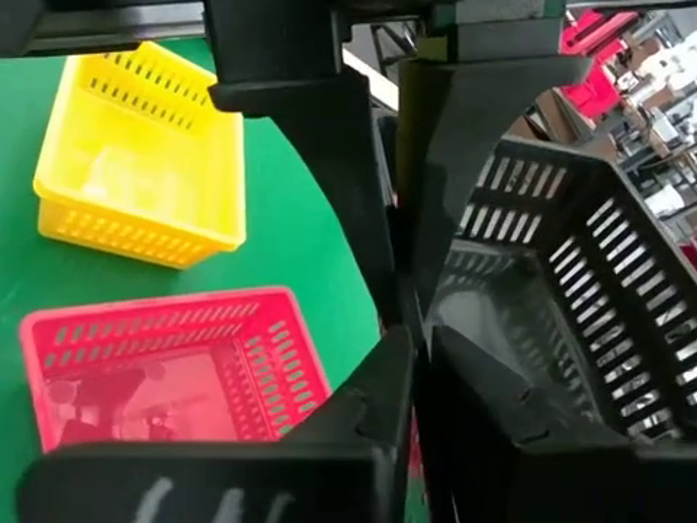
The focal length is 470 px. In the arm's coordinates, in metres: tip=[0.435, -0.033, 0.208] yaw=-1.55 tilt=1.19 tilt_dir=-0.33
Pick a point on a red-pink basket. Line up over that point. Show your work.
Red-pink basket: at (163, 362)
Where the gripper would land: (121, 507)
Offset right in the picture ≈ -0.002 m
Offset up in the picture ≈ 0.076 m
Picture right, in the arm's axes = (cos(yaw), sin(yaw)) = (cos(-1.55), sin(-1.55)) = (0.021, -1.000)
Picture up, in the arm's axes = (-sin(yaw), cos(yaw)) = (1.000, 0.021)
Move = offset right · picture right + offset up · picture up = -0.002 · (0.021, -1.000) + 0.076 · (1.000, 0.021) = (0.076, 0.004) m
Target = tip + move = (0.435, -0.033) + (0.076, 0.004) = (0.511, -0.029) m
Distance to move = √(0.076² + 0.004²) = 0.076 m
Already lined up (within 0.02 m)? 0.076 ≥ 0.02, so no
